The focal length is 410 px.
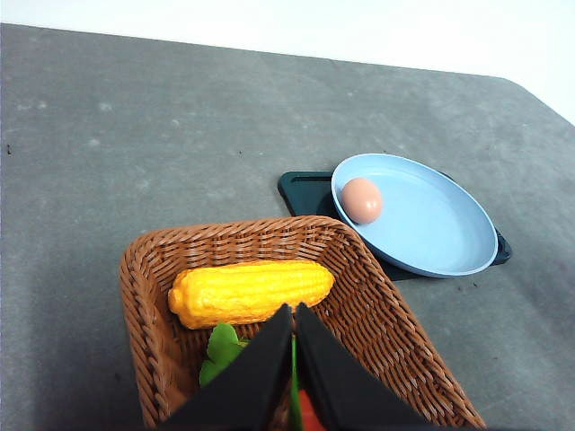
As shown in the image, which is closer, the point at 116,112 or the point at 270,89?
the point at 116,112

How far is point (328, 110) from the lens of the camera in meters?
0.662

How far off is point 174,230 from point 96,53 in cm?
41.6

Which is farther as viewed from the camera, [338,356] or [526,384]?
[526,384]

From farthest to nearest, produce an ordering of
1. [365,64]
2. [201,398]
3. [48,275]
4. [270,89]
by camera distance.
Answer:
[365,64] → [270,89] → [48,275] → [201,398]

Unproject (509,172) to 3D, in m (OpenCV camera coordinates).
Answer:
(0.356, -0.071, 0.692)

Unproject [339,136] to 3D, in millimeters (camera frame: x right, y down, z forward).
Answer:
(60, -119, 614)

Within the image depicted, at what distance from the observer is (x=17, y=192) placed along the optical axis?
37.0 cm

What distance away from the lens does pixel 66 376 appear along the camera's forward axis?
27.4 cm

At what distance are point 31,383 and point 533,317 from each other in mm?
468

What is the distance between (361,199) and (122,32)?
18.84 inches

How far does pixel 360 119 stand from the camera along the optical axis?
2.207 feet

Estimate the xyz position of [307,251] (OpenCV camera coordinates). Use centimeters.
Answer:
(0.8, 3.3, 36.7)

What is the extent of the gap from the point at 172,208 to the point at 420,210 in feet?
1.002

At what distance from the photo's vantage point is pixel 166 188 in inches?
16.91

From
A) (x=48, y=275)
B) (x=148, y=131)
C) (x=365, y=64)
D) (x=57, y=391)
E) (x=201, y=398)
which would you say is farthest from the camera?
(x=365, y=64)

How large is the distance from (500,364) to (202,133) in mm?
418

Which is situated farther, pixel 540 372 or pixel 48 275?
pixel 540 372

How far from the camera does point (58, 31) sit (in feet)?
1.952

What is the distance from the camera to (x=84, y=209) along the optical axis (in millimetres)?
378

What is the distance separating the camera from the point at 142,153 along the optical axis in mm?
458

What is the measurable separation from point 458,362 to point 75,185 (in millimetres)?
399

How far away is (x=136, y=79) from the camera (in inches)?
22.17
